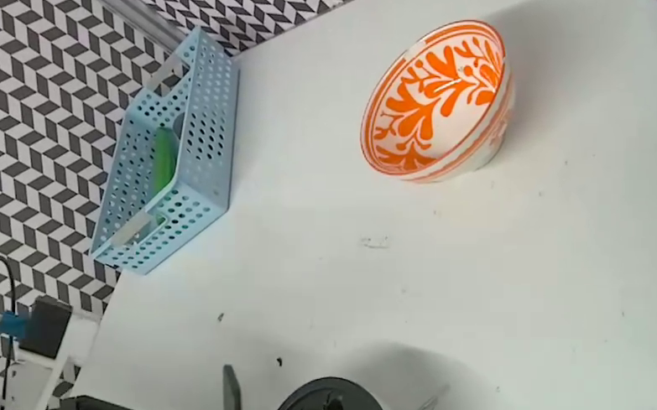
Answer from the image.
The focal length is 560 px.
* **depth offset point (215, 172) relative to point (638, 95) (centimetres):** 27.4
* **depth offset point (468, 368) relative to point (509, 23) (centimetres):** -9.9
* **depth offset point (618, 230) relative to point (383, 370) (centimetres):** -5.7
